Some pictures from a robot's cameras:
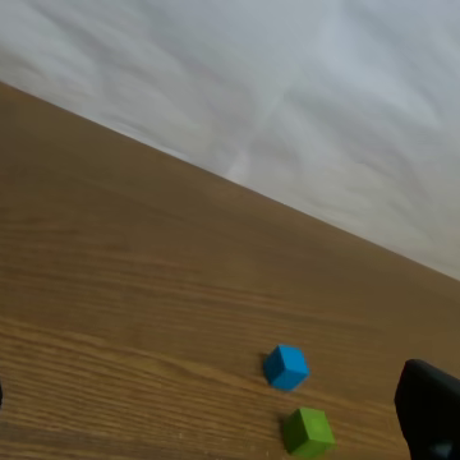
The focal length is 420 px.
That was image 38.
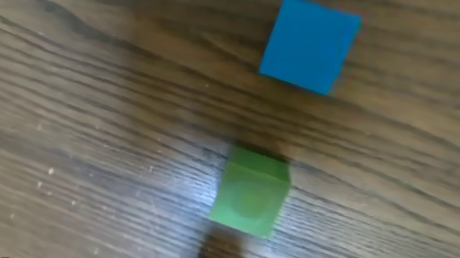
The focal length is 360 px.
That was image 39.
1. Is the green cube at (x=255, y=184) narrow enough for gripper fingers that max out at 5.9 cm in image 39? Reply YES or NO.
YES
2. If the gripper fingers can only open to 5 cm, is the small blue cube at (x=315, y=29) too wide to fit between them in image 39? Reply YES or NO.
NO
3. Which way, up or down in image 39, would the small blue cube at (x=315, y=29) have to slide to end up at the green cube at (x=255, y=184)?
down
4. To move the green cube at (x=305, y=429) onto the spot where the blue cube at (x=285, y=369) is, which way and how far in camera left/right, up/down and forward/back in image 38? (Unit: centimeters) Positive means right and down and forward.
[-0.6, -3.2, 4.3]
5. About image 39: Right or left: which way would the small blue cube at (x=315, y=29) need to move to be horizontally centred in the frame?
left
